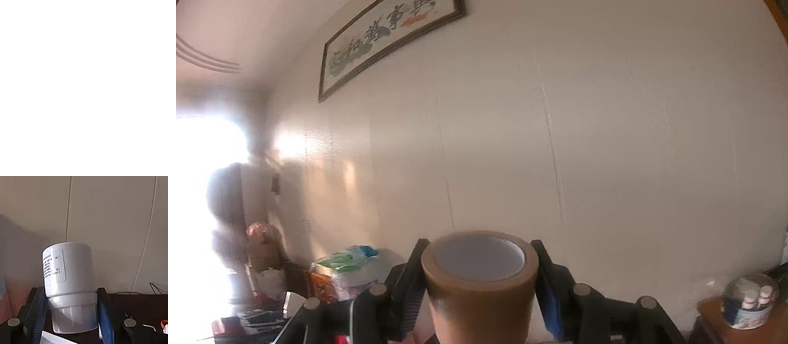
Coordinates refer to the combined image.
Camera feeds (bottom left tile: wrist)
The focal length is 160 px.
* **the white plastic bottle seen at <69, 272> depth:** 9.9 centimeters
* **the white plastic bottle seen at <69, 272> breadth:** 3.3 centimeters
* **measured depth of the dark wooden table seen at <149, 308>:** 73.7 centimeters
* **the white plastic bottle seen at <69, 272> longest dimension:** 5.7 centimeters
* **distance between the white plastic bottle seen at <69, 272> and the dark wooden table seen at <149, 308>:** 80.1 centimeters
